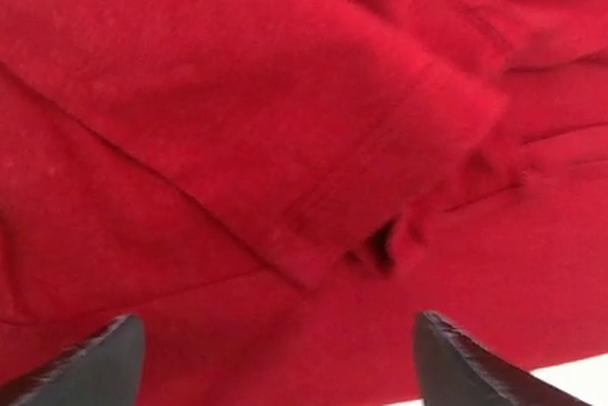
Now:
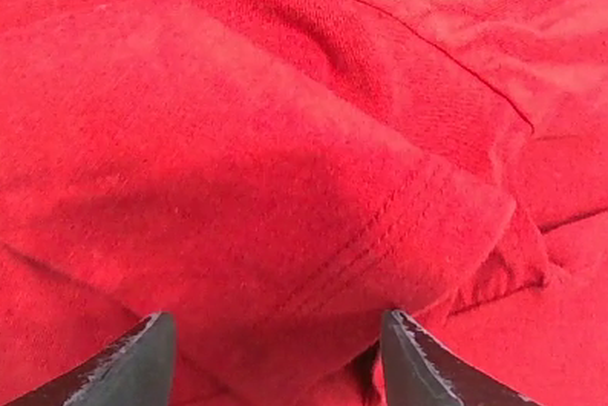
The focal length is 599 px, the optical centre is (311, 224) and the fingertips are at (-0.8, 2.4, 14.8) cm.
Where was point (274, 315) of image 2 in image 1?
[308, 195]
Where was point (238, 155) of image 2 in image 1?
[289, 50]
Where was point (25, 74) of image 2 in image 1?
out of view
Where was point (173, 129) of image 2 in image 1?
[238, 26]
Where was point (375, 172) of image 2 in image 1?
[399, 65]
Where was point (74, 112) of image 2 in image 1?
[159, 9]
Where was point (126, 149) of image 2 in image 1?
[198, 43]
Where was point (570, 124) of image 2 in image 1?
[539, 58]
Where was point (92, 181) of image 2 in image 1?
[167, 72]
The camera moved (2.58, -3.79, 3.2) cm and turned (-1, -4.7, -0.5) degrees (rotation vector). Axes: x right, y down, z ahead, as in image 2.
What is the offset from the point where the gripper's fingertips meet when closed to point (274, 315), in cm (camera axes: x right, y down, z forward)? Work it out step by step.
In image 1: (308, 195)
Lens distortion: small
Without the rotation = (308, 195) rotated by (1, 4.7, 0.5) degrees = (358, 185)
Shift in y = 185 - 315 = -130 px
Pixels from centre = 185 - 224 = -39 px
Depth = (focal length * move down - pixels from centre * move ahead) / shift = (599 * (-3.79) - (-39) * 3.2) / (-130) = (-2270.21 - (-124.8)) / (-130) = -2145.41 / (-130) = 16.5 cm
Right of the camera = (x - centre x) * depth / focal length = (274 - 311) * 16.5 / 599 = -1.0 cm
Down from the camera = (y - centre y) * depth / focal length = (315 - 224) * 16.5 / 599 = 2.5 cm
Offset = (right, down, depth) - fingertips = (-1.0, 2.5, 16.5) - (-0.8, 2.4, 14.8) = (-0.2, 0.1, 1.7) cm
Between the fingers? maybe
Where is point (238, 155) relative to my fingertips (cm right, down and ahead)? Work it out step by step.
In image 1: (289, 50)
Lens distortion: small
Without the rotation = (289, 50) rotated by (1, 4.7, 0.5) degrees = (340, 39)
Shift in y = 39 - 155 = -116 px
Pixels from centre = 39 - 224 = -185 px
Depth = (focal length * move down - pixels from centre * move ahead) / shift = (599 * (-3.79) - (-185) * 3.2) / (-116) = (-2270.21 - (-592)) / (-116) = -1678.21 / (-116) = 14.5 cm
Right of the camera = (x - centre x) * depth / focal length = (238 - 311) * 14.5 / 599 = -1.8 cm
Down from the camera = (y - centre y) * depth / focal length = (155 - 224) * 14.5 / 599 = -1.7 cm
Offset = (right, down, depth) - fingertips = (-1.8, -1.7, 14.5) - (-0.8, 2.4, 14.8) = (-1.0, -4.1, -0.3) cm
Between the fingers? no
